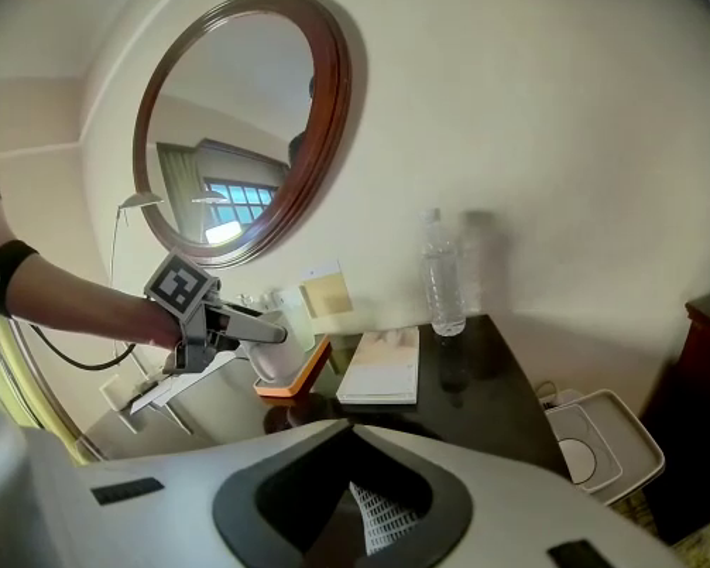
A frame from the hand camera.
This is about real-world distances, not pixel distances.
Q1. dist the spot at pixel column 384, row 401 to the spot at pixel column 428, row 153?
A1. 0.421 m.

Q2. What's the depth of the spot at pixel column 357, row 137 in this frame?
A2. 0.378 m.

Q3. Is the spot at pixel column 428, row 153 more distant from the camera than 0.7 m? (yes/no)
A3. No.

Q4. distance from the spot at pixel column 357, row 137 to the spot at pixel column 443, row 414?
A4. 0.478 m.

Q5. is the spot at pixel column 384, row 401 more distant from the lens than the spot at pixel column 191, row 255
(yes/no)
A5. No.

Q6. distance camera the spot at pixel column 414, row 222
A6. 0.398 m.

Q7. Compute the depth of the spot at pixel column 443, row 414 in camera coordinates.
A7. 0.215 m.

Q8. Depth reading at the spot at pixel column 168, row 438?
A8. 0.263 m.

